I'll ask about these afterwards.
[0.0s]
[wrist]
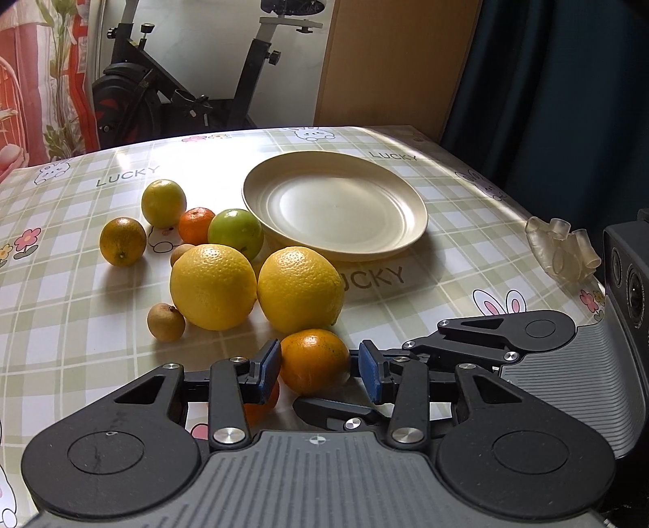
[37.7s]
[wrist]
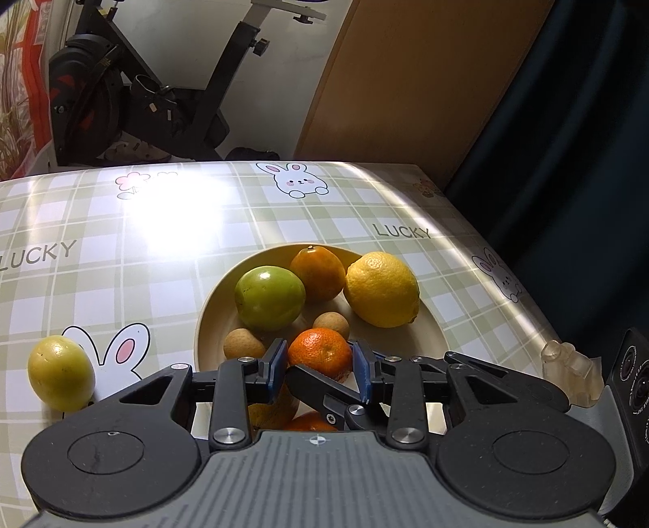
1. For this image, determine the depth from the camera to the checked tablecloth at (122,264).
roughly 211mm
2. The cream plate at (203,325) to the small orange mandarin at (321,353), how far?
roughly 79mm
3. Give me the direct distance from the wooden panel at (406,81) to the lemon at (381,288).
roughly 405mm
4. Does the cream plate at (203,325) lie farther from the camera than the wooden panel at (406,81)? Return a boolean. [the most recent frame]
false
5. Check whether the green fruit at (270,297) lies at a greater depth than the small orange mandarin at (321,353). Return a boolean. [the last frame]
true
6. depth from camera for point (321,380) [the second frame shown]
roughly 123mm
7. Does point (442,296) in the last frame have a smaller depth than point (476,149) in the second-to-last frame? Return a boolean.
true
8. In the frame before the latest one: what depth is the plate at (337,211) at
roughly 312mm
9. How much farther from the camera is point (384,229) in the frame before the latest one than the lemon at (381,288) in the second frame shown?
92mm
